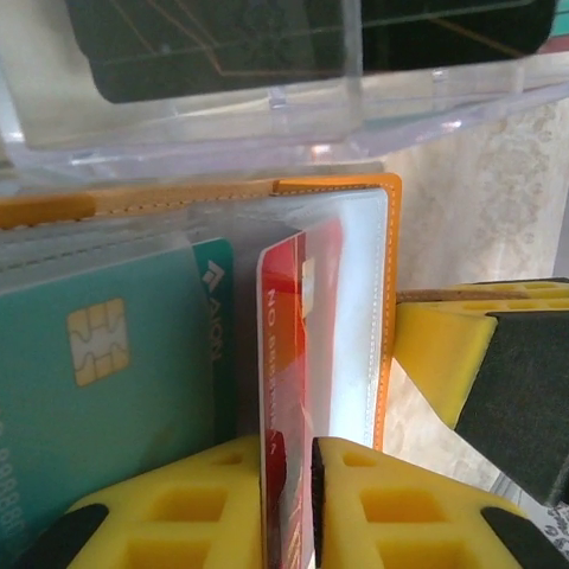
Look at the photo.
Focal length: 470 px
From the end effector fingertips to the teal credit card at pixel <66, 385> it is 5.0 cm.
